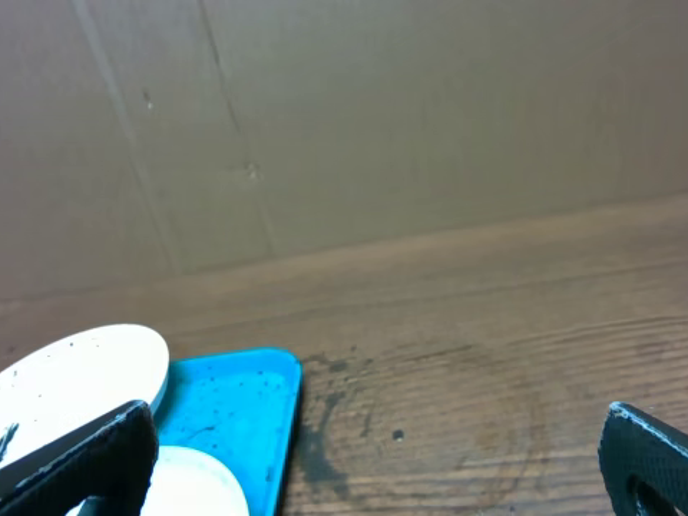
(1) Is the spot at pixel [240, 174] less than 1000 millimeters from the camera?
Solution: yes
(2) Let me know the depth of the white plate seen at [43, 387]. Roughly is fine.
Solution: 440 millimeters
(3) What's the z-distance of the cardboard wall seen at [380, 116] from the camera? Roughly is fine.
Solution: 562 millimeters
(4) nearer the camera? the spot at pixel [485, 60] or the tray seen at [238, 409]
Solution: the tray seen at [238, 409]
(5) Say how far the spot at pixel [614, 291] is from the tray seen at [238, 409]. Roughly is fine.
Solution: 350 millimeters
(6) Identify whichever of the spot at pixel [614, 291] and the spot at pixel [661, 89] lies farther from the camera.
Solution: the spot at pixel [661, 89]
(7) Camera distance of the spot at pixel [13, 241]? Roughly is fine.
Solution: 679 millimeters
